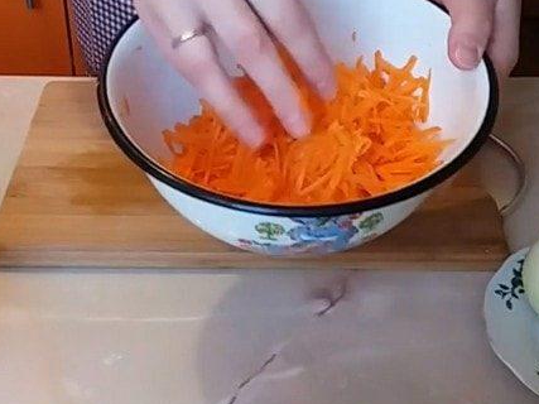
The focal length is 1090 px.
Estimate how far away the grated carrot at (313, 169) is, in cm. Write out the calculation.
Endpoints: (164, 137), (440, 132)
Real span ≈ 19.7 cm
Apparent span = √((440 − 164)² + (137 − 132)²) = 276 px
Depth = focal length × real span / apparent span = 1090 × 19.7 / 276 = 77.8 cm
